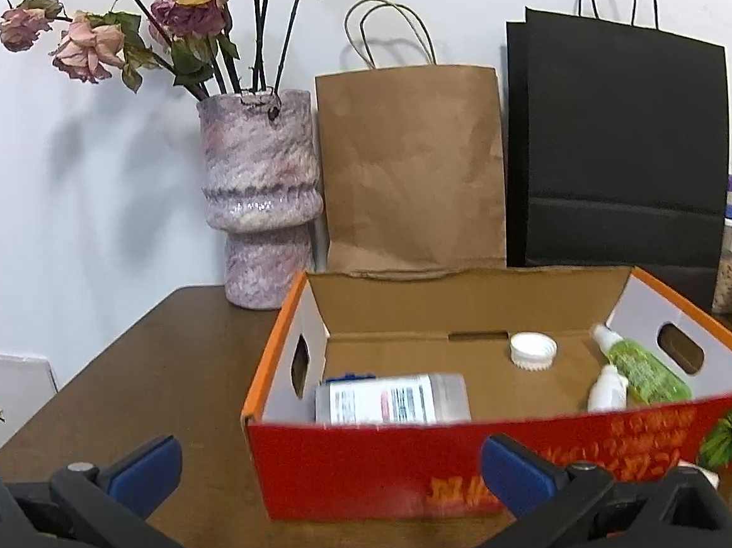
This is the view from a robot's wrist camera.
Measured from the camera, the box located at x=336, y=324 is 16.8 inches away.
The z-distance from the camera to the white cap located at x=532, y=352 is 14.1 inches.
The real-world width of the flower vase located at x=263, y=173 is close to 4.8 inches.
